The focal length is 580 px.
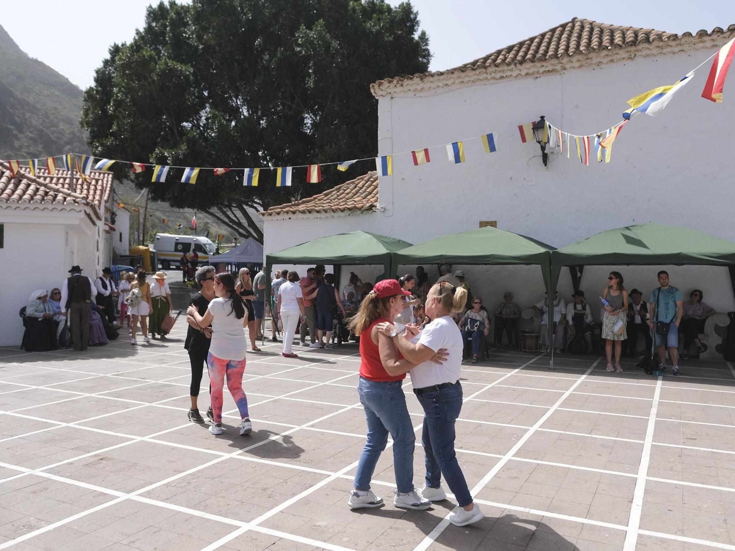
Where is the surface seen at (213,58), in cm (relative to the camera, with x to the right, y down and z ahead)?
(-646, -909, 2458)

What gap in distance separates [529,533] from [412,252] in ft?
28.4

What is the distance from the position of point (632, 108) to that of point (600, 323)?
5402 mm

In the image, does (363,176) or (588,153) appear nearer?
(588,153)

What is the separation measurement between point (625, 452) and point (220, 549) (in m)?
3.87

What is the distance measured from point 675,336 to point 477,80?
7.56 meters

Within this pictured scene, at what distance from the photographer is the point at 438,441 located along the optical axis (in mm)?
3832

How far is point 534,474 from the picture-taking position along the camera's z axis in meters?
4.93

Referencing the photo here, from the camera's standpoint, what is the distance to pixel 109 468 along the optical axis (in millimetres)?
5110

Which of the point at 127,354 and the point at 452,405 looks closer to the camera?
the point at 452,405

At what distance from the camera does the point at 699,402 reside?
25.0 ft

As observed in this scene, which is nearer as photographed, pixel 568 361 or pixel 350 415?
pixel 350 415

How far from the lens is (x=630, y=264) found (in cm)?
1026

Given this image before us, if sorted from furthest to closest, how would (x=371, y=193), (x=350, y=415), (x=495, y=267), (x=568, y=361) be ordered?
(x=371, y=193) → (x=495, y=267) → (x=568, y=361) → (x=350, y=415)

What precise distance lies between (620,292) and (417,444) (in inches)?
233

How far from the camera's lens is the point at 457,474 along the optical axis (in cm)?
380

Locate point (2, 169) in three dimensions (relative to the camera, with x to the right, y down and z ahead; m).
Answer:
(-9.11, -2.65, 14.70)

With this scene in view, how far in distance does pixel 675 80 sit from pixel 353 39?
15488 mm

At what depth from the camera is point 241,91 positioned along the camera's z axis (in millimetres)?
25100

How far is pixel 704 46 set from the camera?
1168 centimetres

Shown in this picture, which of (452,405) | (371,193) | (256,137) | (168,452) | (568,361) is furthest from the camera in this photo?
(256,137)

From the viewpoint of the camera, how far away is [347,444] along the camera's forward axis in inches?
229

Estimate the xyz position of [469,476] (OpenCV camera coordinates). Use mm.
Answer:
(861, 1688, 4896)
